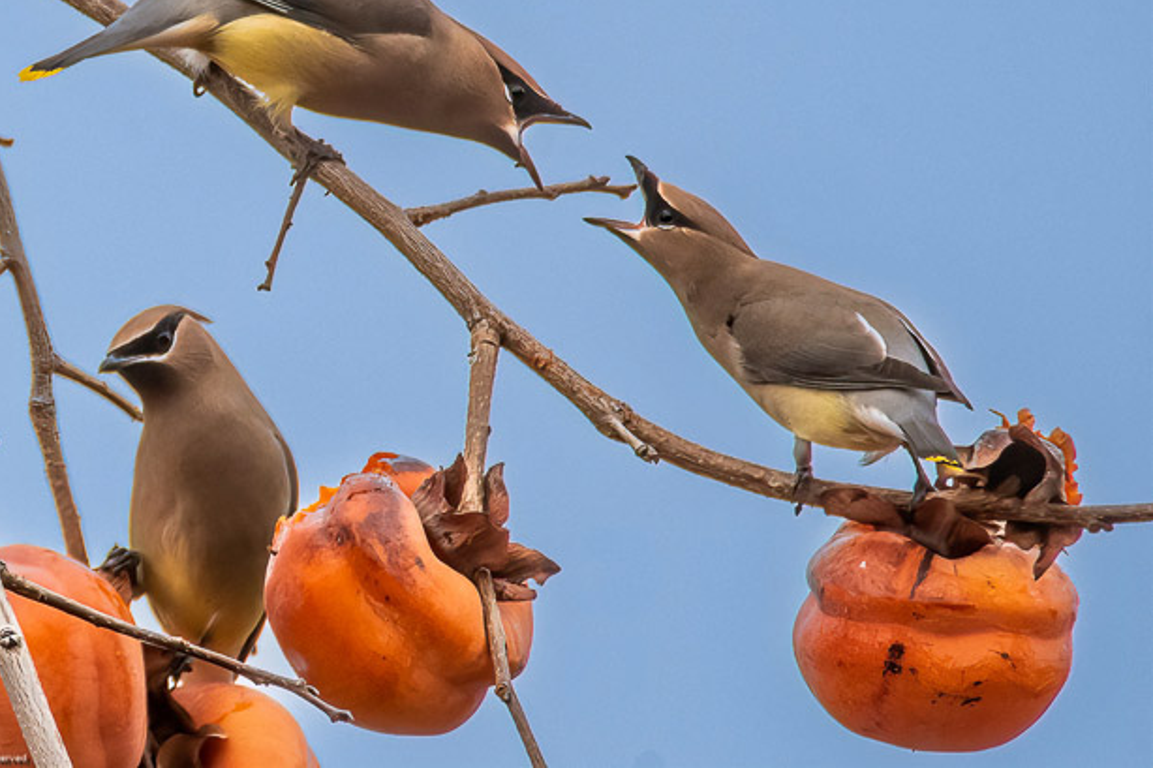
The depth of the orange persimmon at (932,641) is 613 mm.
From the lens, the cedar waxwing at (325,44) is about 801 mm away.
The image puts the surface at (181,423) at a depth of 651 mm.
